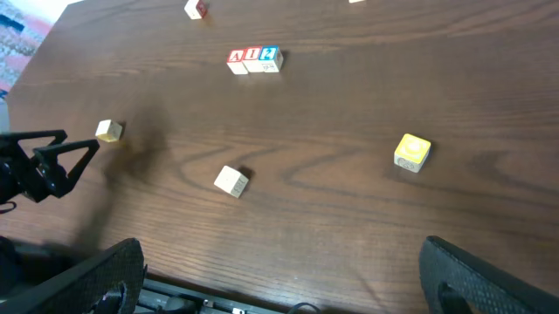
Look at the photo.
What would it take, sideways and vertically, for the arm to point at the pale block at (271, 58)?
left: 1.2 cm / up: 2.5 cm
How far does the TCP still need to travel forward to reach the level of the pale block at (271, 58)?
41.0 cm
